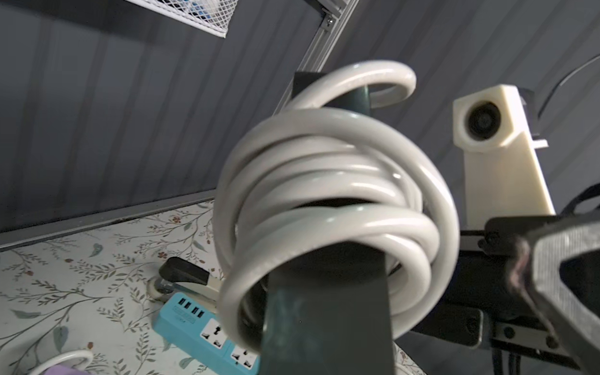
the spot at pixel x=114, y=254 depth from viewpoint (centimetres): 50
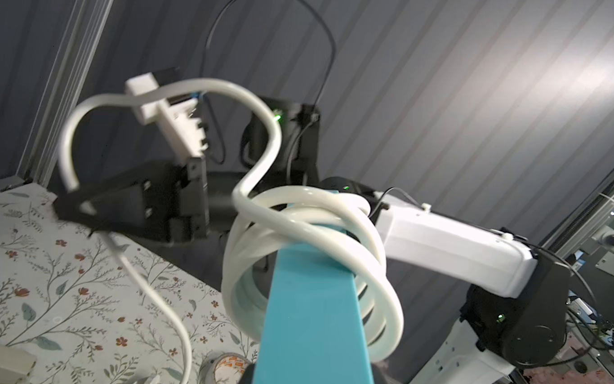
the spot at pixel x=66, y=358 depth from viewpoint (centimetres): 39
